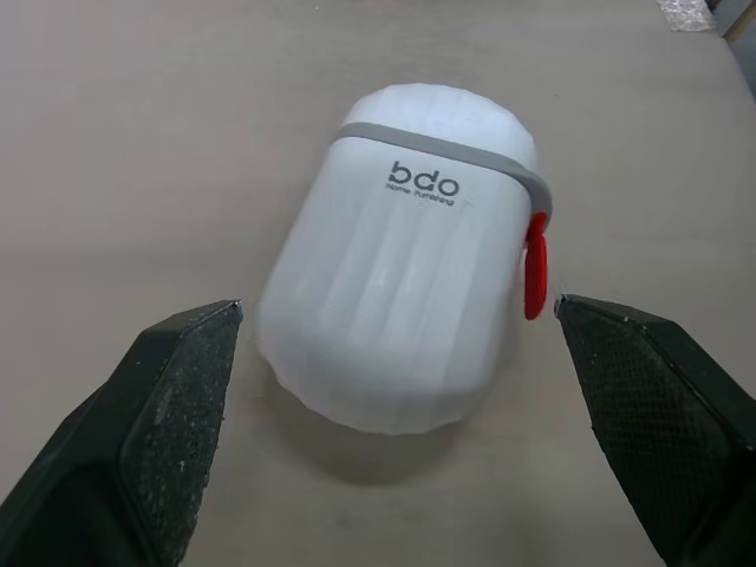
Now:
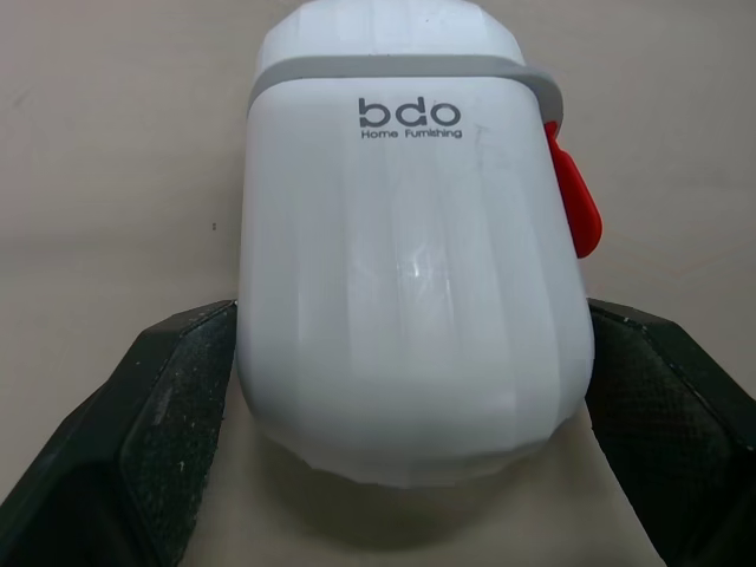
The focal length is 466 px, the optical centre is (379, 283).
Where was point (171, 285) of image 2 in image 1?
hidden
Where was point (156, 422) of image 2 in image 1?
on the gripper
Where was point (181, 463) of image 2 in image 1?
on the gripper
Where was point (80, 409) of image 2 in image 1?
on the gripper
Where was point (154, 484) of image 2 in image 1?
on the gripper
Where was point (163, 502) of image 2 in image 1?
on the gripper
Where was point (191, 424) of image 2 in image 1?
on the gripper
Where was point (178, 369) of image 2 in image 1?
on the gripper
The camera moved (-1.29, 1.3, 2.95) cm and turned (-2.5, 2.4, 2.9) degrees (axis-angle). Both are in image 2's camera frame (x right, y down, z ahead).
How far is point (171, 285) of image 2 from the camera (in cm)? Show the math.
In image 1: hidden, so can't triangulate
Estimated depth: about 11.1 cm
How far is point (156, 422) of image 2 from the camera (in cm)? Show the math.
In image 1: it moves with the camera, so can't triangulate
Estimated depth: about 6.2 cm
